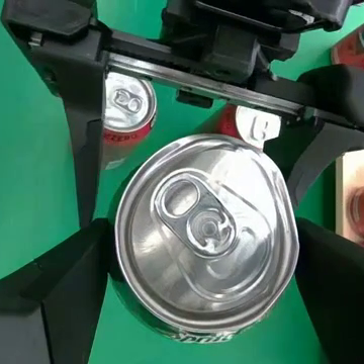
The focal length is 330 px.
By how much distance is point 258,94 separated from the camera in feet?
0.527

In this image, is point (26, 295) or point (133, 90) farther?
point (133, 90)

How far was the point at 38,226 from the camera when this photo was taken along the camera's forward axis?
1.048 feet

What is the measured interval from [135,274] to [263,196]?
4.0 cm

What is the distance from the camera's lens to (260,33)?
0.455 ft

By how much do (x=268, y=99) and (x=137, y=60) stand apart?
0.066 m

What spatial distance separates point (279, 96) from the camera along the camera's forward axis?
163 mm

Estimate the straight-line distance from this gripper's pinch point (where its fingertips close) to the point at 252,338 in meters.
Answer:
0.325

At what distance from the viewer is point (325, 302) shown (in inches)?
3.29

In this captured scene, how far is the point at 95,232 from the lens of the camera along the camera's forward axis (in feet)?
0.295

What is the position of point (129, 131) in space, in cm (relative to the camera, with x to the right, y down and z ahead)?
(-3.9, -3.7, 24.1)

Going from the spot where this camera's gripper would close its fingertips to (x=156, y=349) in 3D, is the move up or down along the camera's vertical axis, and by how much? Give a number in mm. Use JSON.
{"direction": "down", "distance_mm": 157}

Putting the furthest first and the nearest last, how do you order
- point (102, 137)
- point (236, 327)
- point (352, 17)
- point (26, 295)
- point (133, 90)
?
point (352, 17), point (133, 90), point (102, 137), point (236, 327), point (26, 295)

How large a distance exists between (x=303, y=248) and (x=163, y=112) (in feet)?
1.037

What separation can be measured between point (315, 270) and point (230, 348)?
1.075ft

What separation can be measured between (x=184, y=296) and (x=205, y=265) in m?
0.010

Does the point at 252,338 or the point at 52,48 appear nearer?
the point at 52,48

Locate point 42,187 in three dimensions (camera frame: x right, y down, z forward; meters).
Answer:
(-0.141, 0.005, 0.327)

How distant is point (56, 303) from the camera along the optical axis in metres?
0.063

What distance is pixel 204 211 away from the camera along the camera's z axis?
0.088m

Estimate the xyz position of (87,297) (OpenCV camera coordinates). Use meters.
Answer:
(-0.023, 0.028, 0.079)

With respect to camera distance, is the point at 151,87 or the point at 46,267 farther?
the point at 151,87

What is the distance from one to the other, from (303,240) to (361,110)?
0.274ft

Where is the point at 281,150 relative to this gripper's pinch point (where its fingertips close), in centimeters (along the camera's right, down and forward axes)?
(4.4, -3.5, 6.4)

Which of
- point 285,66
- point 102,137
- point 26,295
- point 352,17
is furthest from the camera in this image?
point 352,17

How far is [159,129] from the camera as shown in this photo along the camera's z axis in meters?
0.383

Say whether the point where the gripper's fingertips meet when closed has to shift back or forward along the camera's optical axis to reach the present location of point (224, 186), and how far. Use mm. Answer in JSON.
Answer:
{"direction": "back", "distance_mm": 20}
